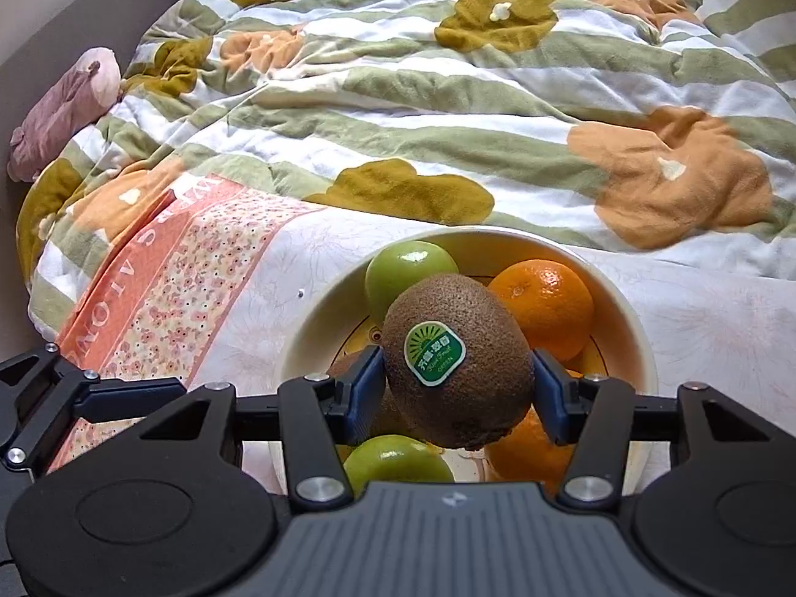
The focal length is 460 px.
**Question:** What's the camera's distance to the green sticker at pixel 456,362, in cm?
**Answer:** Maybe 11.9 cm.

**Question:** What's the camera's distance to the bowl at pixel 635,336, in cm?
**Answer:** Maybe 21.0 cm.

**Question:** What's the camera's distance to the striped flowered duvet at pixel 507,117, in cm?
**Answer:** Maybe 63.4 cm.

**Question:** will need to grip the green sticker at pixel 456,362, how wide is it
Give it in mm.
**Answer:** Close to 17 mm.

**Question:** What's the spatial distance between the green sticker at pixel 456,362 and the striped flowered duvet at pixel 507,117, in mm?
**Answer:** Straight line: 565 mm.

